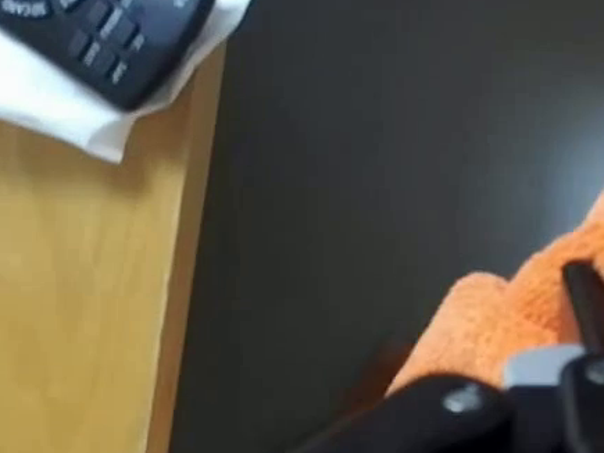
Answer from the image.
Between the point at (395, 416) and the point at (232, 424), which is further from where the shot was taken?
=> The point at (232, 424).
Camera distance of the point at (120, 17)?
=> About 0.310 meters.
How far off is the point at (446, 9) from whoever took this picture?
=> About 0.556 meters.
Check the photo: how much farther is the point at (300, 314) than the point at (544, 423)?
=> About 0.443 meters.
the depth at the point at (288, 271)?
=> About 0.566 meters.
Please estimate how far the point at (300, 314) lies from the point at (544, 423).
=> About 0.445 meters.
